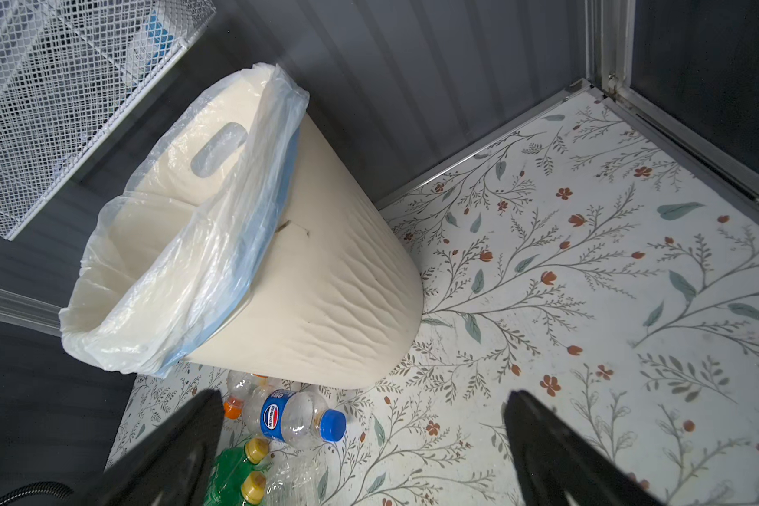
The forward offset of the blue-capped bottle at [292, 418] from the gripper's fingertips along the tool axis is 169 mm.
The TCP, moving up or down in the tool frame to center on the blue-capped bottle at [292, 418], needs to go 260 mm down.
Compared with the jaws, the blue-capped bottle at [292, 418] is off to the left.
